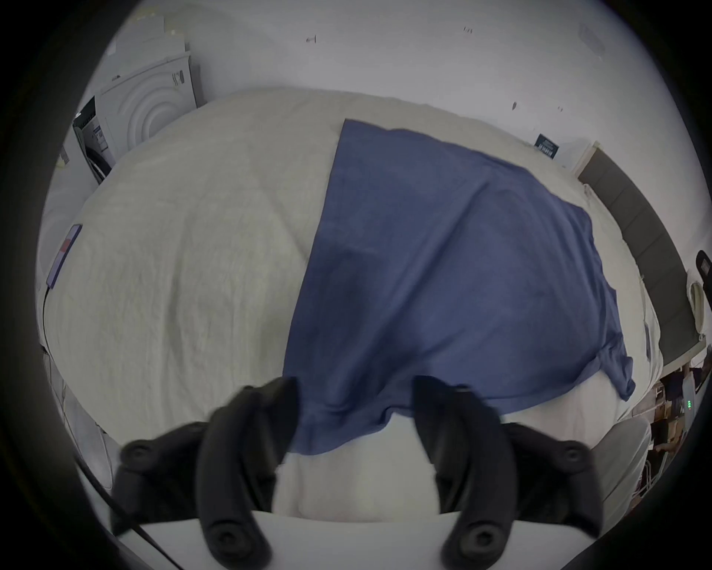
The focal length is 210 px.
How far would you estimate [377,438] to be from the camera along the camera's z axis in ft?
0.433

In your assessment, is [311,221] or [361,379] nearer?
[361,379]

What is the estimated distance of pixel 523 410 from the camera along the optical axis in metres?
0.142

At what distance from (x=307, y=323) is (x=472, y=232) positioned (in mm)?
218

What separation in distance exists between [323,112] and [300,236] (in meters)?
0.412

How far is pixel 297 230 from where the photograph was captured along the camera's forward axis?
201 millimetres

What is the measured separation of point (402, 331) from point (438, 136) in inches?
18.94

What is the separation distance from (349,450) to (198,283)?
193mm

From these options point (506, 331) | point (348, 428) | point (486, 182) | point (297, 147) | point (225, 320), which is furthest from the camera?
point (486, 182)

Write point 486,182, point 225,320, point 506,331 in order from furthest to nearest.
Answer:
point 486,182 > point 506,331 > point 225,320

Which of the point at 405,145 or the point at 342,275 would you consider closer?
the point at 342,275

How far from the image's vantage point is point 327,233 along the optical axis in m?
0.201

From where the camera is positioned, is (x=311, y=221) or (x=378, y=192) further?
(x=378, y=192)

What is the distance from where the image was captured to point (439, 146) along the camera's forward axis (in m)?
0.350

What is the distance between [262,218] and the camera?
20.4 cm

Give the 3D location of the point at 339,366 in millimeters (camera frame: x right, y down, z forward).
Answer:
(-13, 58, 145)

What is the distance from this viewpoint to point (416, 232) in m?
0.216

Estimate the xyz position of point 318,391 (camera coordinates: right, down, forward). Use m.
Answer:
(-0.027, 0.074, 0.135)

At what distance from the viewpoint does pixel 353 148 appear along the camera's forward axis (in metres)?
0.292

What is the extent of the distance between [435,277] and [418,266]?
19mm

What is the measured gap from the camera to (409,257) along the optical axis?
0.198 meters

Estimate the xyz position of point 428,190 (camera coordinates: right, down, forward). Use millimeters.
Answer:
(98, -130, 259)

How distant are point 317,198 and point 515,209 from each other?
326 millimetres
